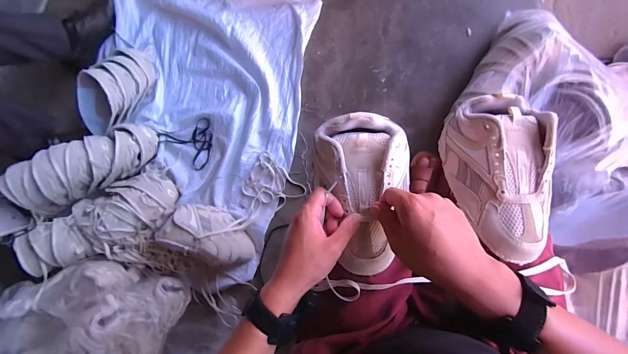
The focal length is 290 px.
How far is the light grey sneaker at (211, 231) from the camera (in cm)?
80.7
